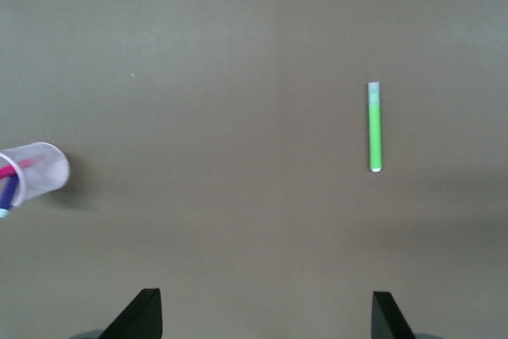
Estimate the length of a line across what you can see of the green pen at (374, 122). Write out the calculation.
Physical span ≈ 13.4 cm
Edges: (373, 82), (376, 172)
Span in pixels = √((376 - 373)² + (172 - 82)²) = 90 px
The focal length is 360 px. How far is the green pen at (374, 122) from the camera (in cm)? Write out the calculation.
Distance from the camera = focal length × physical span / span in pixels = 360 × 13.4 / 90 = 53.6 cm
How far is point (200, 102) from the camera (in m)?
0.55
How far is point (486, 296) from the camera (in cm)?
58.1
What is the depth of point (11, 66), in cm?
55.8
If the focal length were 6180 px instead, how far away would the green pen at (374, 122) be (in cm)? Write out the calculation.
Distance from the camera = focal length × physical span / span in pixels = 6180 × 13.4 / 90 = 920.1 cm
